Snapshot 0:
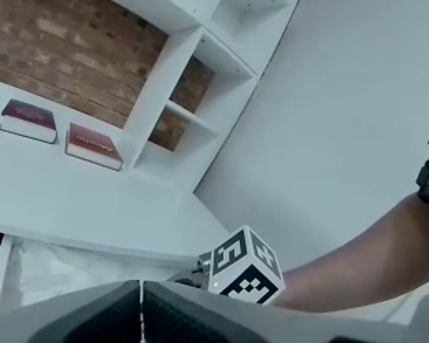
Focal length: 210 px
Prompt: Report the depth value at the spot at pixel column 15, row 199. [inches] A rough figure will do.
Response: 8 in

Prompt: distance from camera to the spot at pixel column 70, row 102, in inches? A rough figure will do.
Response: 26 in

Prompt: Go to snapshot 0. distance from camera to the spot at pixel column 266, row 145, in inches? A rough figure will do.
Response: 42 in

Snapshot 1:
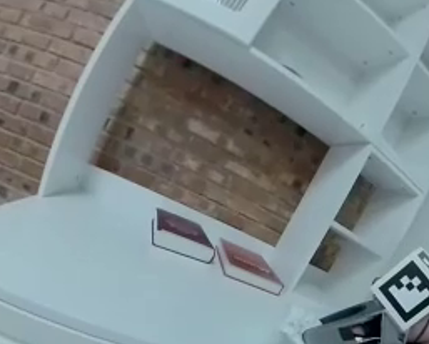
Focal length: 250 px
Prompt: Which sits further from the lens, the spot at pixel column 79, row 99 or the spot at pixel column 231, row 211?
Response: the spot at pixel column 231, row 211

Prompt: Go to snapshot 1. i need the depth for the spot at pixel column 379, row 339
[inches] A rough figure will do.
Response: 8 in

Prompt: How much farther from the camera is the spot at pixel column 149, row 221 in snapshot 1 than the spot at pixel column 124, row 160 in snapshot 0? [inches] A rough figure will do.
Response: 5 in

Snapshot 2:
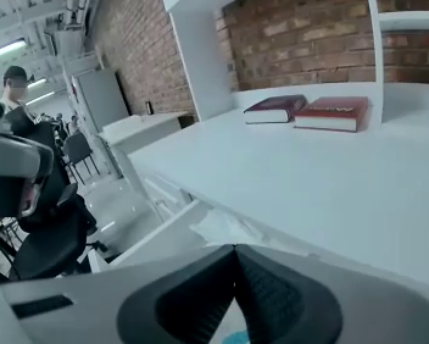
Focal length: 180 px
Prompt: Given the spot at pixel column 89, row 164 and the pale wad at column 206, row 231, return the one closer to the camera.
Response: the pale wad at column 206, row 231

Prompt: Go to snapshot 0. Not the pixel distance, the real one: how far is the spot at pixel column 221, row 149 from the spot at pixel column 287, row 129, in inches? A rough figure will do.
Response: 16 in

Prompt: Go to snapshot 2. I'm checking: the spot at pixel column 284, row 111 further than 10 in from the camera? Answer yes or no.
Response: yes

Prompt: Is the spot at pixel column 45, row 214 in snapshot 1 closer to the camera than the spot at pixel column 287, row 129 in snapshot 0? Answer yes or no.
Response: yes

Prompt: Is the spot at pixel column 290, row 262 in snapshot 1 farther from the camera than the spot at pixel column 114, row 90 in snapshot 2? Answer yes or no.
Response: no

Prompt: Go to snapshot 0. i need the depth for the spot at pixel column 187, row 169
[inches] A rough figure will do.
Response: 34 in

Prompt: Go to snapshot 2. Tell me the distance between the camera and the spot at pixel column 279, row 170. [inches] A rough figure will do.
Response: 12 in

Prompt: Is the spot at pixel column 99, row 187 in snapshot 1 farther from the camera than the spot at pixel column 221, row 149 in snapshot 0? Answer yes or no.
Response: no

